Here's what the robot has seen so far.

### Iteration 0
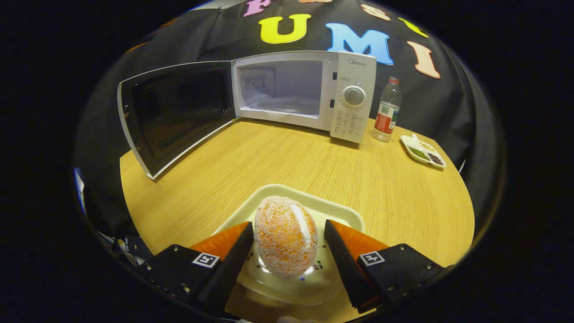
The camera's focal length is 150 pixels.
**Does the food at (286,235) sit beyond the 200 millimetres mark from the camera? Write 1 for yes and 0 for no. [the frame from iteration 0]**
0

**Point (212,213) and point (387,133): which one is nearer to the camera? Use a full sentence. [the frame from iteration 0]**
Comparing point (212,213) and point (387,133), the smaller distance from the camera belongs to point (212,213).


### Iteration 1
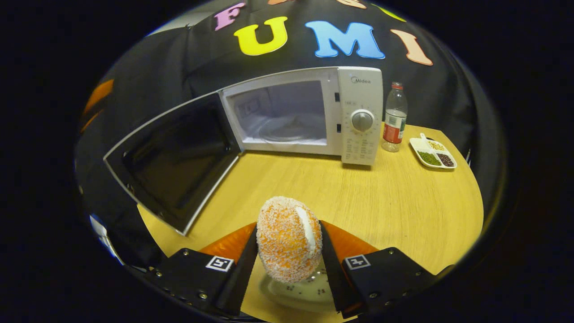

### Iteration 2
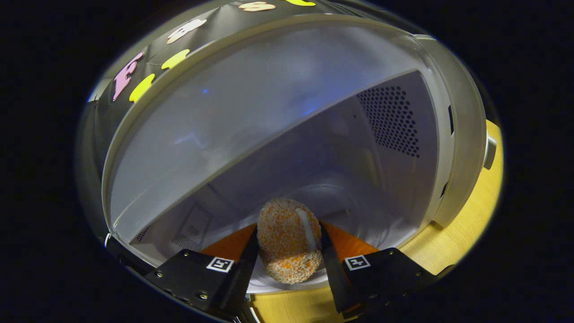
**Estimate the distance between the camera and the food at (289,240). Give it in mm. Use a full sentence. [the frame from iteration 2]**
Along the camera's viewing axis, the food at (289,240) is 104 millimetres out.

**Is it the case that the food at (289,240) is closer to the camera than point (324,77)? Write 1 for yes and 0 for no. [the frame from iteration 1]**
1

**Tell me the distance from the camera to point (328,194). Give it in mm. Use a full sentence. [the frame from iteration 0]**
The image puts point (328,194) at a depth of 204 millimetres.

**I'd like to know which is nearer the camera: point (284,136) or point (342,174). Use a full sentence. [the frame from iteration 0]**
Depth-wise, of point (284,136) and point (342,174), the nearer is point (342,174).

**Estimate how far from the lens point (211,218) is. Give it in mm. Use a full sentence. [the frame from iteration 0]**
By my estimate, point (211,218) is 164 millimetres from the camera.

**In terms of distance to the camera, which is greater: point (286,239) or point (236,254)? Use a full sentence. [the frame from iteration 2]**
Of point (286,239) and point (236,254), the one sitting further away is point (286,239).

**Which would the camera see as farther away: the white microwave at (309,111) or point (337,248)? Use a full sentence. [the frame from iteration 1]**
Comparing the white microwave at (309,111) with point (337,248), the object at greater depth is the white microwave at (309,111).

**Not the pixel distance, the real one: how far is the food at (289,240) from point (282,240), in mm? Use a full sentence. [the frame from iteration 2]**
The vector from the food at (289,240) to point (282,240) has a length of 6 millimetres.

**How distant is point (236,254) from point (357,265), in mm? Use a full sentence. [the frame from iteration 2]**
distance from point (357,265) to point (236,254) is roughly 85 millimetres

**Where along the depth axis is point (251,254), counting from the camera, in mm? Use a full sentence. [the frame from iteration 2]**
The distance from the camera to point (251,254) is 93 millimetres.

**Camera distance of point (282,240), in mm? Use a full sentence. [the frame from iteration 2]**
From where the picture was taken, point (282,240) is about 105 millimetres away.

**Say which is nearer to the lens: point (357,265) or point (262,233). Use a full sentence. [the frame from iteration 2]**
Of the two, point (357,265) and point (262,233), the one nearest the camera is point (357,265).

